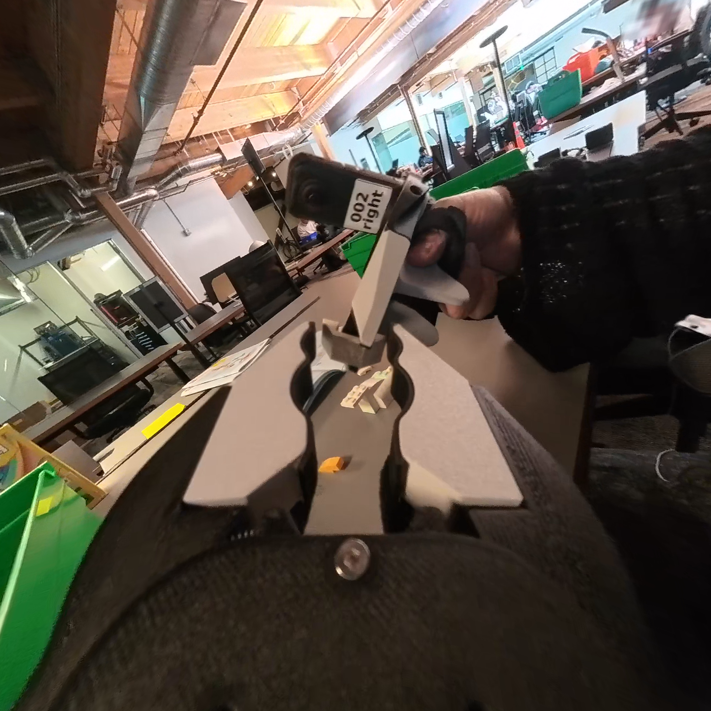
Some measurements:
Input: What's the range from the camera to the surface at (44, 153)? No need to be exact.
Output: That's 371 cm.
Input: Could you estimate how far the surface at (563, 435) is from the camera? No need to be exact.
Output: Close to 17 cm.
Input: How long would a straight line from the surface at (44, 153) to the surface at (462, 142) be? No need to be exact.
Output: About 571 cm apart.
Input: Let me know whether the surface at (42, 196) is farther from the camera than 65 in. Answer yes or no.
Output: Yes
